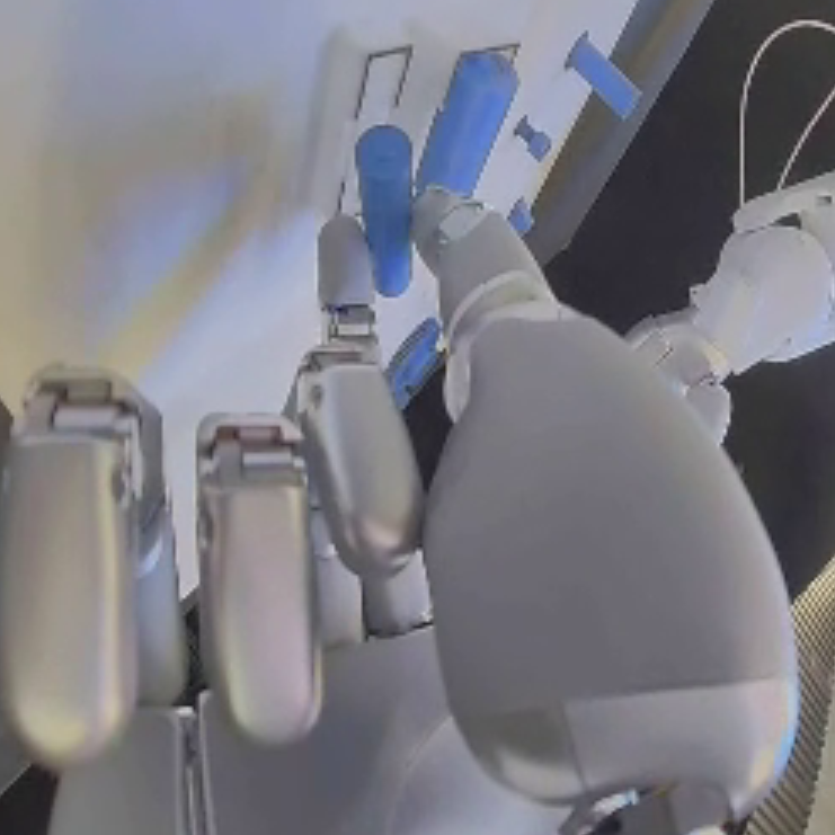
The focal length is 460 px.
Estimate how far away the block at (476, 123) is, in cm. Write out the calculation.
Real size ≈ 2.1 cm
Opposite edges: (441, 109), (497, 132)
Size in the image = √((497 - 441)² + (132 - 109)²) = 61 px
Depth = focal length · real size / size in the image = 460 · 2.1 / 61 = 15.8 cm
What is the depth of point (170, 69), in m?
0.084
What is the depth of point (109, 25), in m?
0.066
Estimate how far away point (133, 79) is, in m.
0.078
